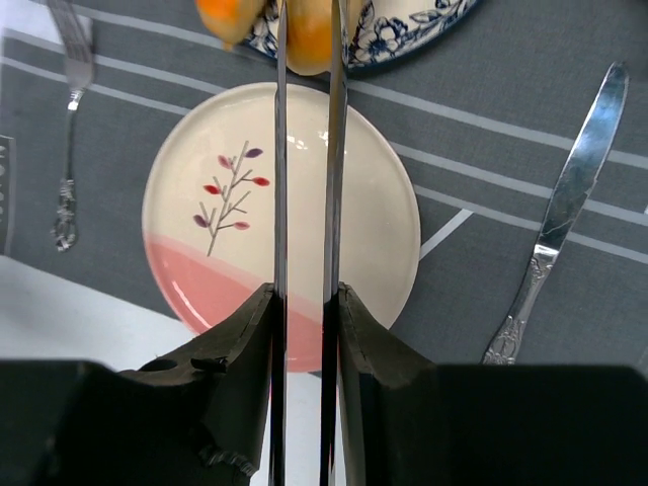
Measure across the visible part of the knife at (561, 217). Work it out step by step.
Actual span ≈ 1.8 cm
Edges: (547, 211), (573, 223)
Span in pixels = √((573 − 547)² + (223 − 211)²) = 29 px
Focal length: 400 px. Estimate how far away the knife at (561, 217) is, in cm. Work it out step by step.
Distance from the camera = focal length × actual span ÷ span in pixels = 400 × 1.8 ÷ 29 = 24.8 cm
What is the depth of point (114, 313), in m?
0.35
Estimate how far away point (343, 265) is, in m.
0.28
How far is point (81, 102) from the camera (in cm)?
30.8
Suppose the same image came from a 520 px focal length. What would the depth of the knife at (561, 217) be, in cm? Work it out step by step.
Distance from the camera = focal length × actual span ÷ span in pixels = 520 × 1.8 ÷ 29 = 32.3 cm
